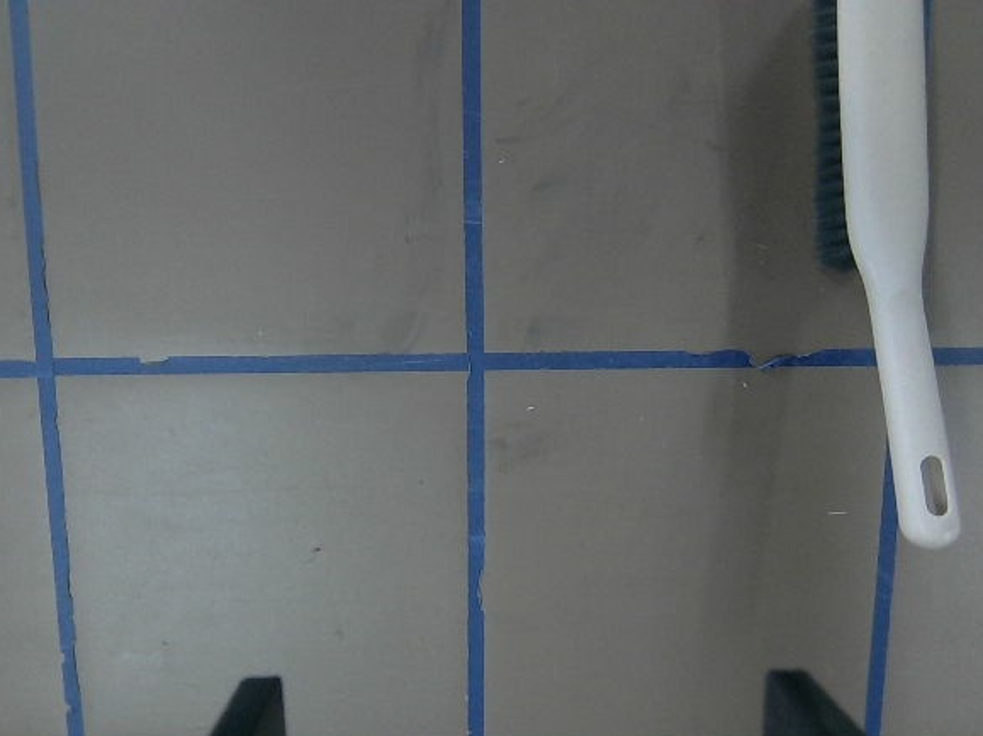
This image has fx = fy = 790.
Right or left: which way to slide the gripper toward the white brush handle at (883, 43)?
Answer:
right
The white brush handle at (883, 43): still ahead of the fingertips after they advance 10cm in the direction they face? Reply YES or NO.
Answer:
YES
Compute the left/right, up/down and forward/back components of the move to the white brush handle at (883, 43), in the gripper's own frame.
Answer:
right: 18.4cm, up: 20.9cm, forward: 22.3cm
